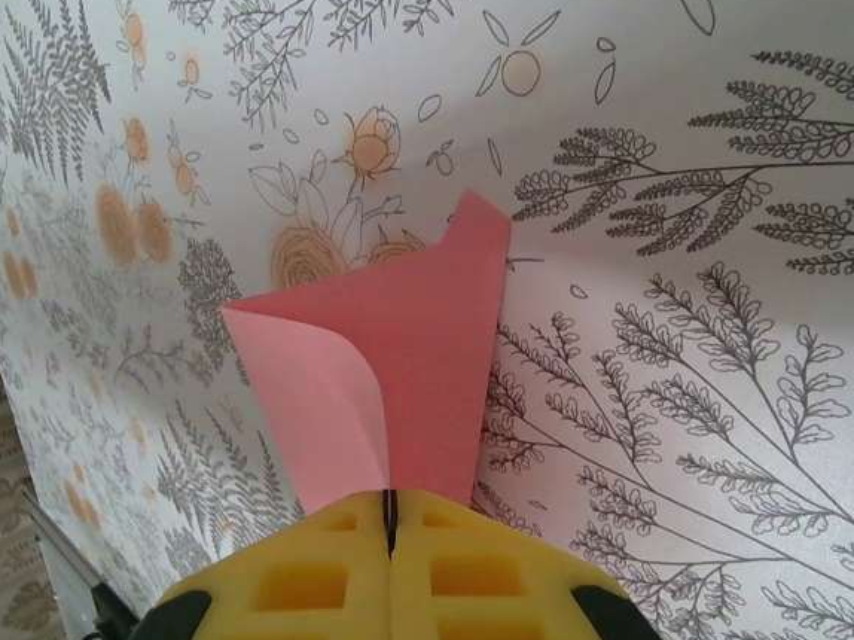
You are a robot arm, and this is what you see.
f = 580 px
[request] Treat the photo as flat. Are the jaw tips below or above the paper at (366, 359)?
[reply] below
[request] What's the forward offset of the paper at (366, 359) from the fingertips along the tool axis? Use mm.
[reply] 33 millimetres
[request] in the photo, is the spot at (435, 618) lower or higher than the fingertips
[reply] lower
